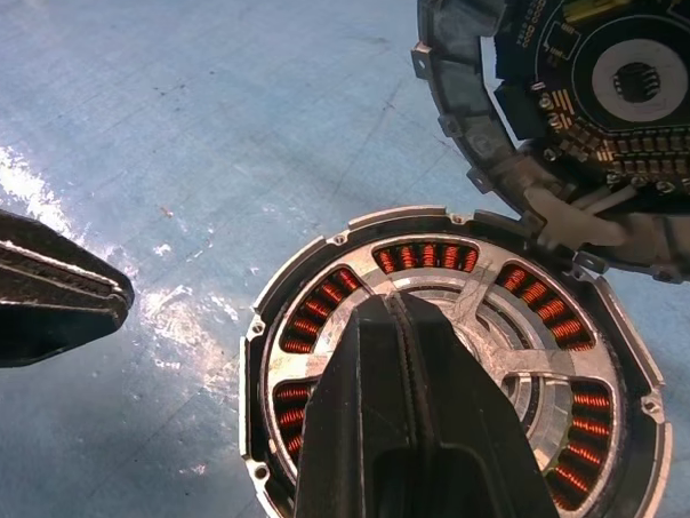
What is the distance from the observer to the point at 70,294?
7.8cm

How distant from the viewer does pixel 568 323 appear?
11.3 centimetres

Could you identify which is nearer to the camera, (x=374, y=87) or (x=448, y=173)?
(x=448, y=173)

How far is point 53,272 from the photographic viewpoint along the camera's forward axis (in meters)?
0.081

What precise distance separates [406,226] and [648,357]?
0.204 ft

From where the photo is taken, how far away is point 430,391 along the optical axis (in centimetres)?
6.7

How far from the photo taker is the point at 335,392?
7.0cm

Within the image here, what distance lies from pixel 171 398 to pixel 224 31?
8.65 inches

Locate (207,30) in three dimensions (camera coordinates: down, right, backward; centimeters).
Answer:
(-13.8, -8.3, -26.9)

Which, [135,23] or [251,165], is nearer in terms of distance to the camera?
[251,165]

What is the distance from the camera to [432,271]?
0.383 feet

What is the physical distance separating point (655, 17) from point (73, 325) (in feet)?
0.361

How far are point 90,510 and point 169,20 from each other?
27.2cm

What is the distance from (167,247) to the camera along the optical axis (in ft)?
0.583

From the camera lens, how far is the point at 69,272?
0.082 m

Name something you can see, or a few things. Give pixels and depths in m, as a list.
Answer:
- spoked rotor (513,360): 0.109 m

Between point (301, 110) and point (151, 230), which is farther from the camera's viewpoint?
point (301, 110)

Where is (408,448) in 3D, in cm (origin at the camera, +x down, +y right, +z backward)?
(2.5, 0.8, -6.0)
